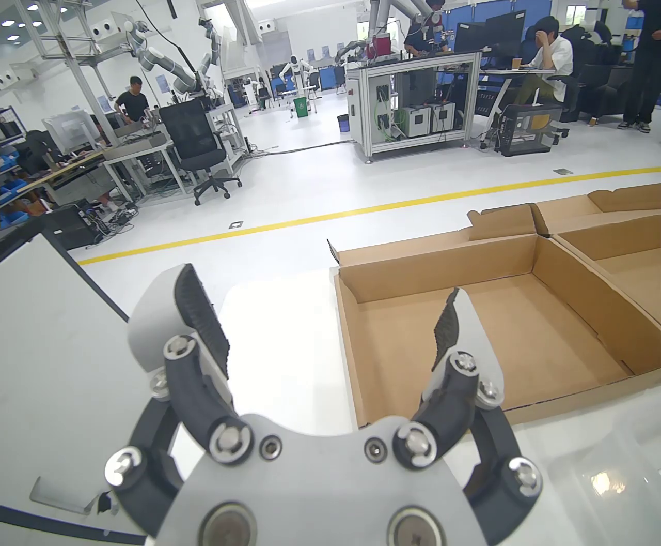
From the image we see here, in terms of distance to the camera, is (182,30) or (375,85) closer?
(375,85)

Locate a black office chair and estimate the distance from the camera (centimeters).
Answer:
[198,151], 283.6 centimeters

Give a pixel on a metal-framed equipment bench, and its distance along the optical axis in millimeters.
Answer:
(413,110), 2604 millimeters

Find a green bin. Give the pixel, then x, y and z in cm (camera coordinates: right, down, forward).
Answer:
(301, 107), at (-49.8, -417.6, 594.5)

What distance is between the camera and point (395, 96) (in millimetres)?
2940

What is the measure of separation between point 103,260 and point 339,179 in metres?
2.496

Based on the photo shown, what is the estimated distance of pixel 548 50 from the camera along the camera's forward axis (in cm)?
206.9

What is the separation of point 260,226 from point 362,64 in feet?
6.976

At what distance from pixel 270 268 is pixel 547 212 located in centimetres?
148.9

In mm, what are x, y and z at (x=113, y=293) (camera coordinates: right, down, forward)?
(-1597, 125, 1821)

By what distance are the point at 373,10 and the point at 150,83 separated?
3.743m

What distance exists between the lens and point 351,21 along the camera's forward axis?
15.864 ft

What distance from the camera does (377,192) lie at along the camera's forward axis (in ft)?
7.642

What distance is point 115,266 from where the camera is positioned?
6.968 ft

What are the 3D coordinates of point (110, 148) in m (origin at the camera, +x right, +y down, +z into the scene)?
(-2.716, -1.656, 2.974)

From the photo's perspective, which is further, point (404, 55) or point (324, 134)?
point (324, 134)

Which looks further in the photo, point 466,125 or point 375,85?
point 466,125

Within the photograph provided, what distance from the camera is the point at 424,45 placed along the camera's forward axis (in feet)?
8.708

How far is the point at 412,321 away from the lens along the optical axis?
1.176 ft

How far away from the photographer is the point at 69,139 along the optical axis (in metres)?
2.753
